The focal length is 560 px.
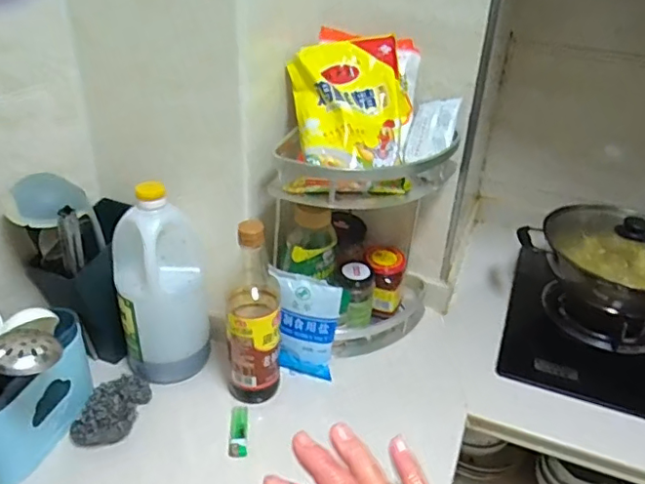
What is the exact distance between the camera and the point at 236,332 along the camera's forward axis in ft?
2.418

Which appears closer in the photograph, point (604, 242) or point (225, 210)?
point (225, 210)

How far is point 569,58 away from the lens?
112.2 cm

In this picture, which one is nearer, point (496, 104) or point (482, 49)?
point (482, 49)

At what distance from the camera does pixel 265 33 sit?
728 millimetres

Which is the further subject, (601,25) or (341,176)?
(601,25)

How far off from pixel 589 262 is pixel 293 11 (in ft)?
2.100

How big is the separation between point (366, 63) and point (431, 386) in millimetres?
496

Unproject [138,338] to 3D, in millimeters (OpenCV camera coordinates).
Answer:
(-254, 133, 785)

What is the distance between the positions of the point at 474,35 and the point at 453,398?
1.732 feet

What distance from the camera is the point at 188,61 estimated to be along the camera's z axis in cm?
71.1

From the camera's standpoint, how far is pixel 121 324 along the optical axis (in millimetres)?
804

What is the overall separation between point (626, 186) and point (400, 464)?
112.0cm

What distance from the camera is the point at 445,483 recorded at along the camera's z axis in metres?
0.739

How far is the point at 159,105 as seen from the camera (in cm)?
76.0

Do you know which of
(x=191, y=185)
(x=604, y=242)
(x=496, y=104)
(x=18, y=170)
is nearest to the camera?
(x=18, y=170)

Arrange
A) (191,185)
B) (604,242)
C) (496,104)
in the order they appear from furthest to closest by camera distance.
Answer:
1. (496,104)
2. (604,242)
3. (191,185)

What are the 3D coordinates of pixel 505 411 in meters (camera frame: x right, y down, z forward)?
(0.272, 0.251, 0.830)

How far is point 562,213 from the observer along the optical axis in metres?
1.005

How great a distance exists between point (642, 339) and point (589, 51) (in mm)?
564

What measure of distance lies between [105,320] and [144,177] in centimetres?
21.1

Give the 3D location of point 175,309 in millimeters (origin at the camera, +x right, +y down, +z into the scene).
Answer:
(-202, 93, 780)

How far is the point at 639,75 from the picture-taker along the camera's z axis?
110.0cm
